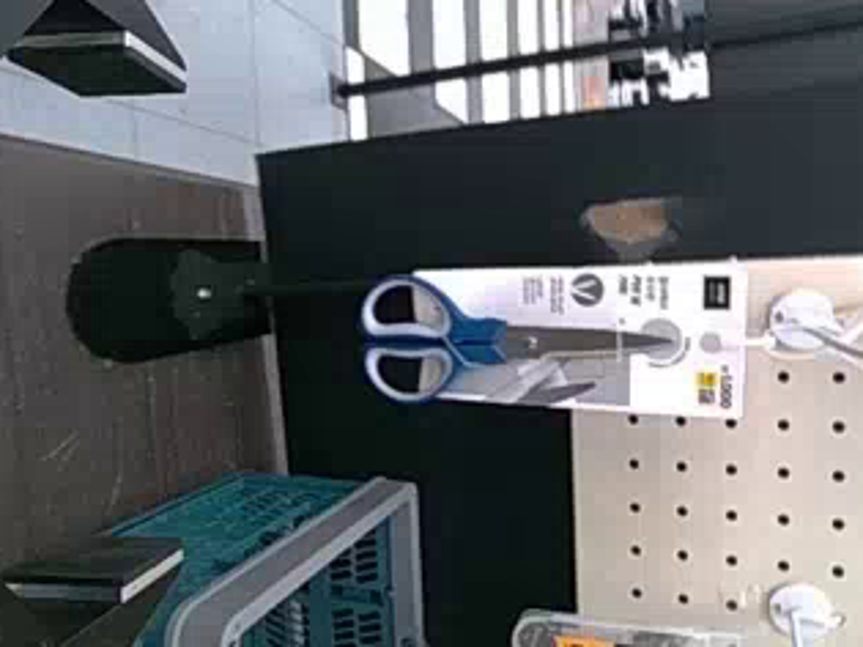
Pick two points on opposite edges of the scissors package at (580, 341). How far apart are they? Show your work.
Actual size ≈ 15.1 cm
Opposite edges: (442, 341), (743, 341)
Size in pixels = 743 - 442 = 301 px
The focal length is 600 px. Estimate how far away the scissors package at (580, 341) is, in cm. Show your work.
Depth = focal length × actual size / size in pixels = 600 × 15.1 / 301 = 30.1 cm
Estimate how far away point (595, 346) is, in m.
0.301
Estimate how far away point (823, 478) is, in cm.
34.4
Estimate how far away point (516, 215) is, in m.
0.432
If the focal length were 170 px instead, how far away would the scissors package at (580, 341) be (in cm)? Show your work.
Depth = focal length × actual size / size in pixels = 170 × 15.1 / 301 = 8.5 cm
